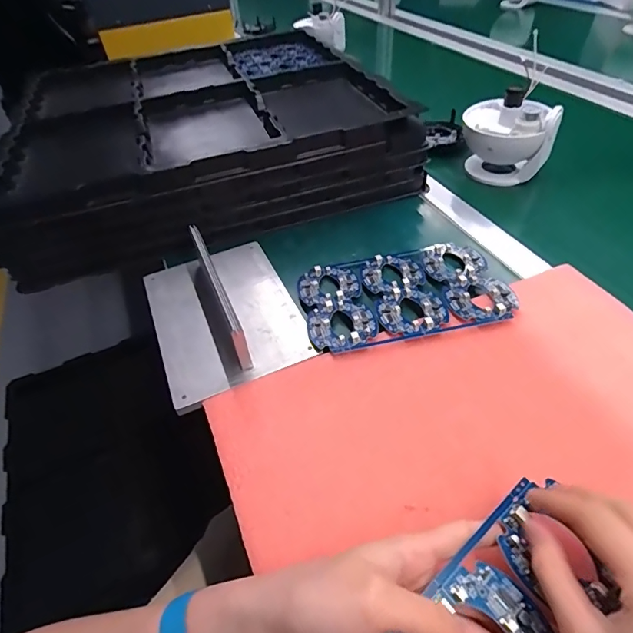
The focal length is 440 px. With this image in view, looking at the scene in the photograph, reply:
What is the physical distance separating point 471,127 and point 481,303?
289 mm

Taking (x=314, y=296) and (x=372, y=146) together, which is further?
(x=372, y=146)

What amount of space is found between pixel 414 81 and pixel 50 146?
118.2cm

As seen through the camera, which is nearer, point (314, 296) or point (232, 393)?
point (232, 393)

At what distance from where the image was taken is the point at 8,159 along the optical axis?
537 mm

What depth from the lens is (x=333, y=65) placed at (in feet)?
2.26

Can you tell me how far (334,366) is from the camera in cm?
39.0

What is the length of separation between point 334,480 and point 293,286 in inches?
8.88

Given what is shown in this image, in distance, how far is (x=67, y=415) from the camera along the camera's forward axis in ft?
2.76

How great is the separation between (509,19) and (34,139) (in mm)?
1406

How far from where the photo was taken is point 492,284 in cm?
44.3

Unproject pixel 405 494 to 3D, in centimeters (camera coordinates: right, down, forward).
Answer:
(6.3, 12.6, 30.8)

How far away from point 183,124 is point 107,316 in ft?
3.50

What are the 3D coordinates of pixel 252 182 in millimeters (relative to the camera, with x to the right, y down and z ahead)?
(-76, -160, 519)

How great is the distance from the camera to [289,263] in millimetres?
510

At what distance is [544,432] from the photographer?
0.34 m

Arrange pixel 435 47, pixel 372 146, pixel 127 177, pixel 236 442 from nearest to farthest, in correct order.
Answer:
pixel 236 442 < pixel 127 177 < pixel 372 146 < pixel 435 47

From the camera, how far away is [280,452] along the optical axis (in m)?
0.34

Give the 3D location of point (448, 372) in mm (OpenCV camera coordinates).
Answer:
(114, 48, 377)

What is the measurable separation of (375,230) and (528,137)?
0.23 m

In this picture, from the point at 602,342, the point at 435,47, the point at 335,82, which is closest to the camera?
the point at 602,342

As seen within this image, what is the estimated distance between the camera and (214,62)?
805mm
